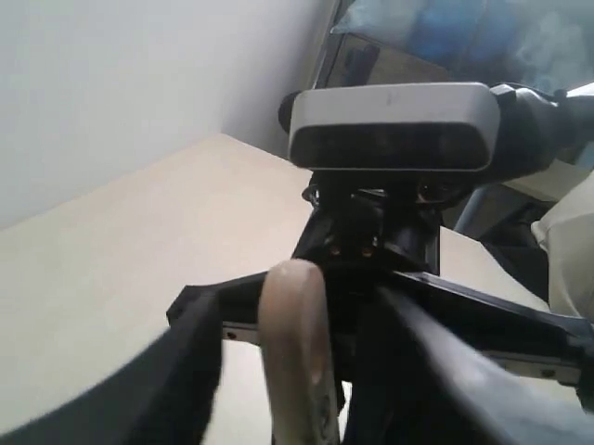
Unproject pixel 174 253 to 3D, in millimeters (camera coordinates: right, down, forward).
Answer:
(-151, 64, 568)

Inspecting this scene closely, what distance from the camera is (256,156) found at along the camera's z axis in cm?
93.4

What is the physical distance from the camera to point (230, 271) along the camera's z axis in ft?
1.89

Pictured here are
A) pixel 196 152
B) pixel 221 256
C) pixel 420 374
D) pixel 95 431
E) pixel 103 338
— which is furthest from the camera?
pixel 196 152

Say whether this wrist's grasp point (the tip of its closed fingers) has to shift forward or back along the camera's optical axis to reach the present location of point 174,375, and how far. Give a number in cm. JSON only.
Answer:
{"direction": "back", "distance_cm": 3.9}

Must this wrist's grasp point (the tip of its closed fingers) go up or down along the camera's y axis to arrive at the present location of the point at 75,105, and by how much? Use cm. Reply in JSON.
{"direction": "up", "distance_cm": 14.2}

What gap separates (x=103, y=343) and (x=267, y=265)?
0.24m

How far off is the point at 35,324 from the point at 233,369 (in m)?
0.18

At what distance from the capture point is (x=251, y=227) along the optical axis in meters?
0.68

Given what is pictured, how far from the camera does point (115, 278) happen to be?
0.50 m

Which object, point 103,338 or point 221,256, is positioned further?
point 221,256

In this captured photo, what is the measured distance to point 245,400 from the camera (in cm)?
41.7

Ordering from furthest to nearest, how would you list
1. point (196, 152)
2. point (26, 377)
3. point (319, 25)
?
1. point (319, 25)
2. point (196, 152)
3. point (26, 377)

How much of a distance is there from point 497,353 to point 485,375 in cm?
7.5

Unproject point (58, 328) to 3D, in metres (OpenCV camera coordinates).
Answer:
(-0.217, 0.116, 0.422)

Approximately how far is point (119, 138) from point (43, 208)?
0.13 metres

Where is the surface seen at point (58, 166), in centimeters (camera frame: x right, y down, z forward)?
(-27.7, -4.1, 53.9)

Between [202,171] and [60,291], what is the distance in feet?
1.21

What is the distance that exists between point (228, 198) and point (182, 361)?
65.7cm

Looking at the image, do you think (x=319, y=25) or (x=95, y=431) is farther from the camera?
(x=319, y=25)

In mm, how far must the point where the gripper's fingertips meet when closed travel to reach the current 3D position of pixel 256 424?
325

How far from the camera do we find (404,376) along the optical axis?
9.9 cm

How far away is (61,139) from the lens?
526 millimetres

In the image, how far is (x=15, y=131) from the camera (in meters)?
0.46

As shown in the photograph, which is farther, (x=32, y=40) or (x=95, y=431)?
(x=32, y=40)

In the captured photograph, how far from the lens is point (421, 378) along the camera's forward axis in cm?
8.7

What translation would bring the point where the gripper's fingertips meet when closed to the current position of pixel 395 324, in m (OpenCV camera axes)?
(0.021, -0.005, -0.017)
